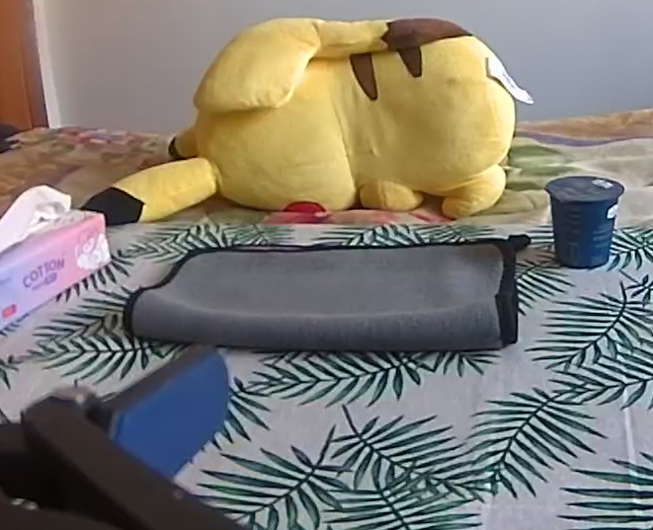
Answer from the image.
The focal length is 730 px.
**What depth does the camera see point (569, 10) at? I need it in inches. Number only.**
63.8

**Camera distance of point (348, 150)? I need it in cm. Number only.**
82.3

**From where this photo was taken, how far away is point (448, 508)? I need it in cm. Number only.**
35.3

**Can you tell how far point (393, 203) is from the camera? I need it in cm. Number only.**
82.7

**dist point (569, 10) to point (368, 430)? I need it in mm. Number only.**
1495

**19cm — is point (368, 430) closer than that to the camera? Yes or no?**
no

